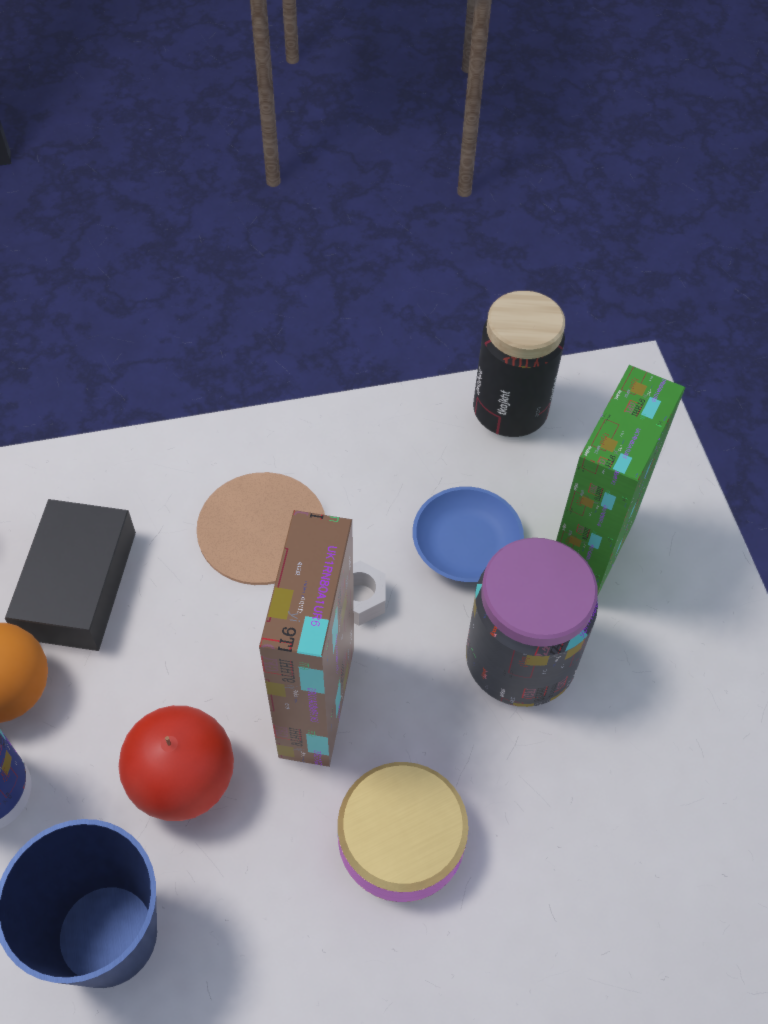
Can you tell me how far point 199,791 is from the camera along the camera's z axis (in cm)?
73.6

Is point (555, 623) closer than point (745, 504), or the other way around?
point (555, 623)

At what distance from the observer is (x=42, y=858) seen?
2.266ft

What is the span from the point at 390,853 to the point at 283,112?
198.9 cm

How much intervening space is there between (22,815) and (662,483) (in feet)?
1.778

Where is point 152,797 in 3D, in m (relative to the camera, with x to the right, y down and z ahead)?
(-0.147, 0.181, 0.733)

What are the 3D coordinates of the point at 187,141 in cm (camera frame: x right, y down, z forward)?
(-40.1, -75.6, 236.0)

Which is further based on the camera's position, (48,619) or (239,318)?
(239,318)

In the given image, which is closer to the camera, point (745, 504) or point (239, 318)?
point (745, 504)

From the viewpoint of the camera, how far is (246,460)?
3.073ft

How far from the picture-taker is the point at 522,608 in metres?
0.744

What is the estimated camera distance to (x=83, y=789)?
2.593 feet

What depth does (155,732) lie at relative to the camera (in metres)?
0.742

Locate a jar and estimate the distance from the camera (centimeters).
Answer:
(531, 621), 73.9 centimeters

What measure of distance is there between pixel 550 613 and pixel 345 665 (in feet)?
0.497

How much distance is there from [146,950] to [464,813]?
0.214m

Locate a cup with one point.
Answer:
[79,905]

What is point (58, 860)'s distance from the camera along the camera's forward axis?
704 mm

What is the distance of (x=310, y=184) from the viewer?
2300 millimetres
